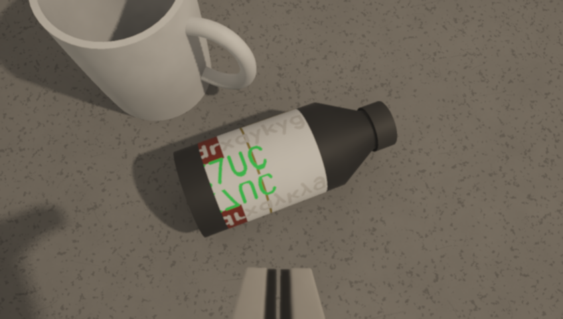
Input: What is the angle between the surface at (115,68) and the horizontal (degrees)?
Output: 90°
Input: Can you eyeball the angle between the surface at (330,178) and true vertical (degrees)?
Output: 30°
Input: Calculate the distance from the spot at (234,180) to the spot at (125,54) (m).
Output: 0.08 m
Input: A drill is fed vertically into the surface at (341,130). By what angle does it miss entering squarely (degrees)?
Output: 30°
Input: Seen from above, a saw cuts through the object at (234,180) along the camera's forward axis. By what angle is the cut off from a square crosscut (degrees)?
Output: 21°
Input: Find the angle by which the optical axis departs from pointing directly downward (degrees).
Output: 16°
